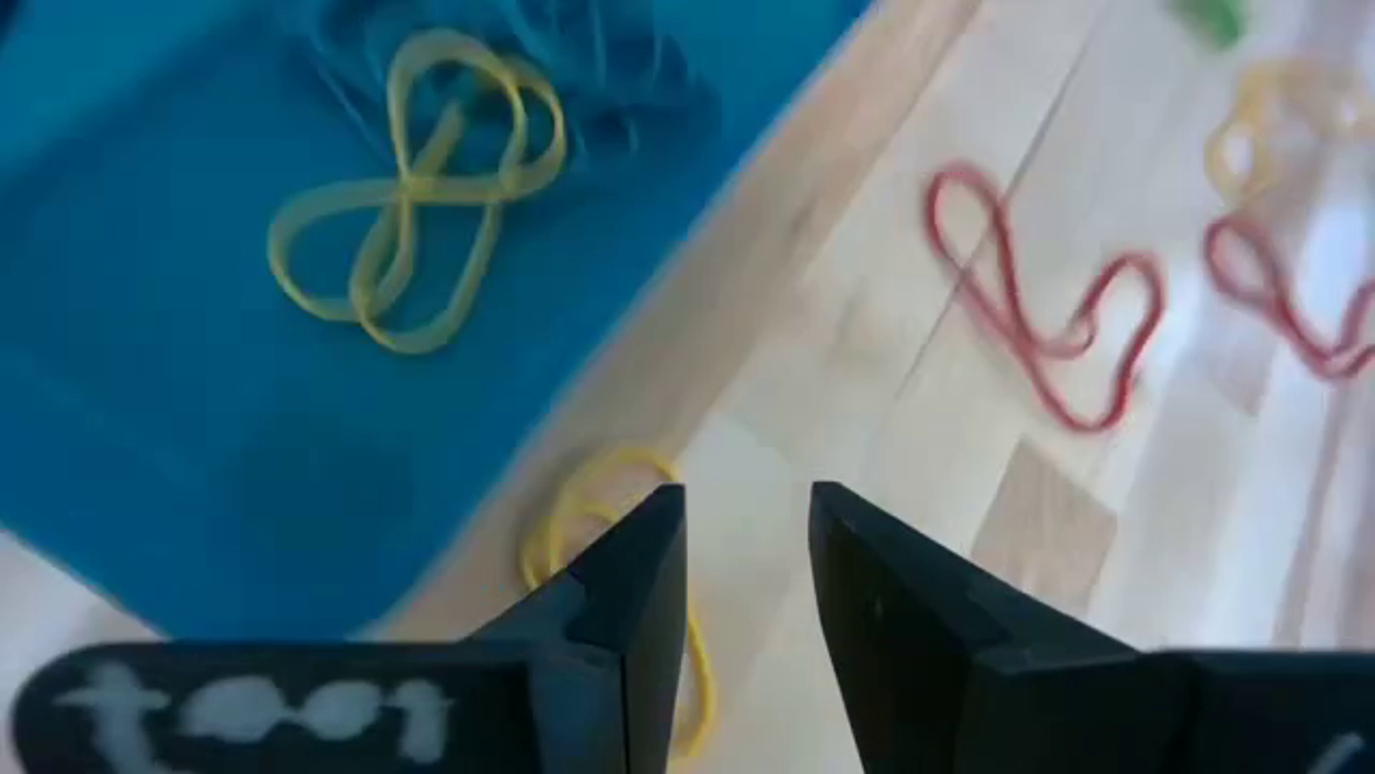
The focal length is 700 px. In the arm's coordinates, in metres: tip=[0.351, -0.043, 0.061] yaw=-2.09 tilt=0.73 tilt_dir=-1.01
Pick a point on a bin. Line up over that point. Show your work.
Bin: pixel (194, 409)
Spot straight below the gripper: (629, 543)
Error right in the picture ≈ -0.094 m
Error up in the picture ≈ 0.025 m
Picture right, in the arm's axes = (cos(yaw), sin(yaw)) = (cos(-2.09), sin(-2.09)) = (-0.496, -0.868)
Picture up, in the arm's axes = (-sin(yaw), cos(yaw)) = (0.868, -0.496)
Move = error right · picture right + error up · picture up = -0.094 · (-0.496, -0.868) + 0.025 · (0.868, -0.496) = (0.068, 0.069) m
New position = tip + move = (0.351, -0.043) + (0.068, 0.069) = (0.419, 0.026) m
Distance to move = √(0.068² + 0.069²) = 0.097 m
Lined up before the move (within 0.02 m)? 0.097 ≥ 0.02, so no
